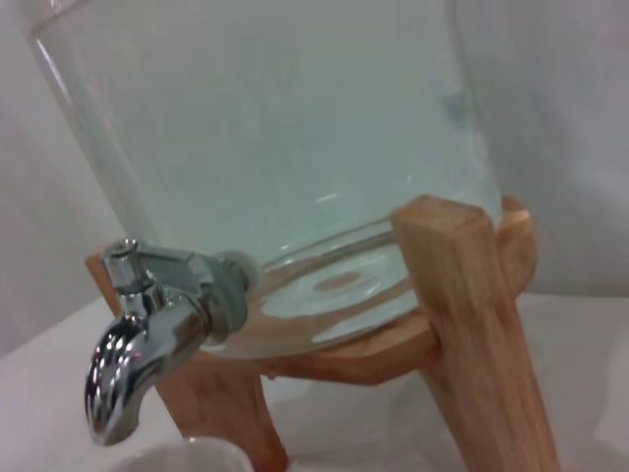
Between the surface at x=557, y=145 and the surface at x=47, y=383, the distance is 0.45 m.
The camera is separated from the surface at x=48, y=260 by 0.76 m.
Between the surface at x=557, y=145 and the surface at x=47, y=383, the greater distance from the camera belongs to the surface at x=47, y=383.
